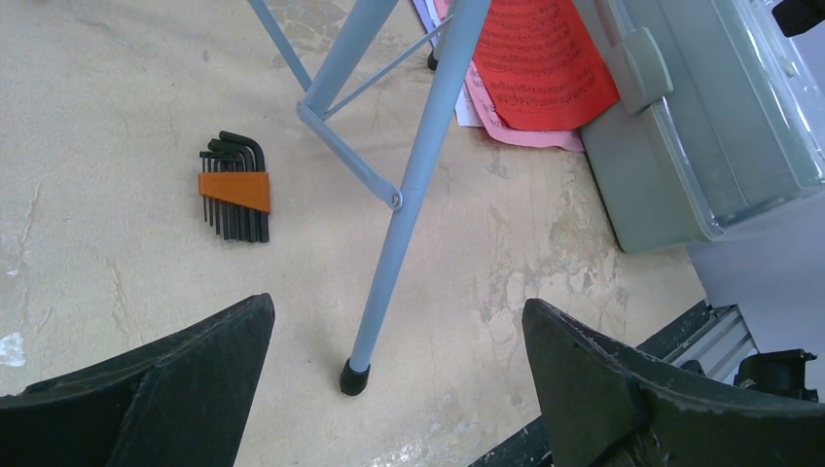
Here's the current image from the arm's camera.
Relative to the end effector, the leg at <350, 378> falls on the left.
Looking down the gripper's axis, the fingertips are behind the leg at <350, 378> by 0.04 m.
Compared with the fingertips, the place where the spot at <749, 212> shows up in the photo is higher.
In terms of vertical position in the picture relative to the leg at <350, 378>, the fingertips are further up.
